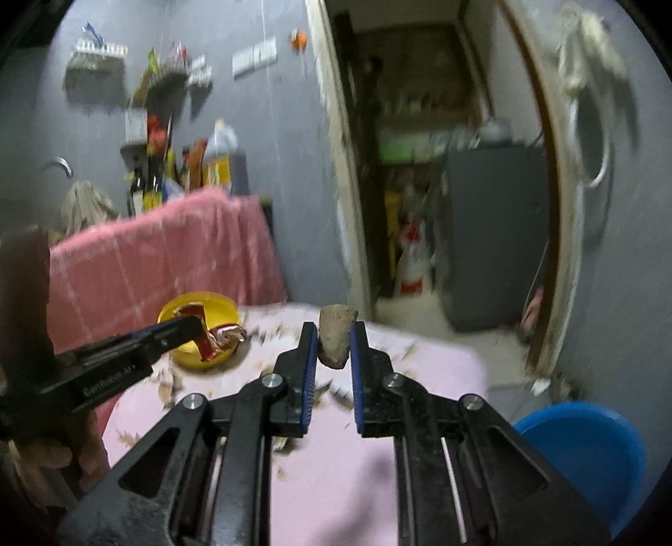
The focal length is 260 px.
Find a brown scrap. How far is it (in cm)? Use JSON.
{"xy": [335, 338], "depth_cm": 11.9}
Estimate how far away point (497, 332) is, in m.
1.047
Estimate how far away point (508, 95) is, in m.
0.948
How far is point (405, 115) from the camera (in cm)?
164.4
